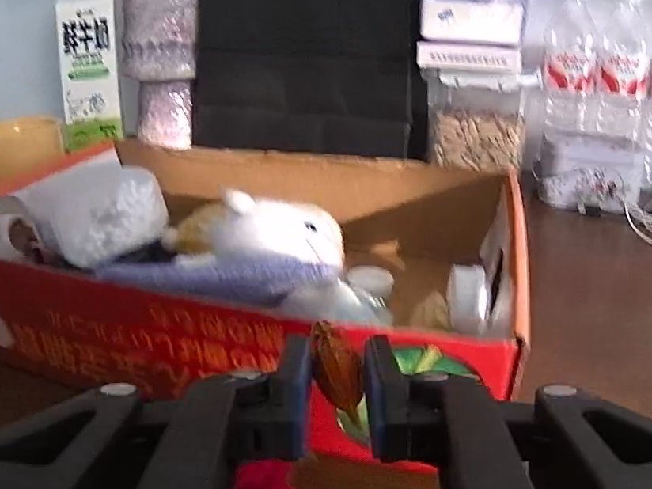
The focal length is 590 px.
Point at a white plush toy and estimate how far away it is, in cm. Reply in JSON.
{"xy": [306, 233], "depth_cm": 28.3}
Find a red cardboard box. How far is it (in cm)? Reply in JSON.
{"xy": [412, 219], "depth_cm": 43.0}
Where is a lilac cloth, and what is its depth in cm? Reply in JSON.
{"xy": [258, 280], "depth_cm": 23.2}
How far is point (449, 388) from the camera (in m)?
0.10
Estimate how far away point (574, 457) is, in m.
0.07
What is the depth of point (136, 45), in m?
0.67
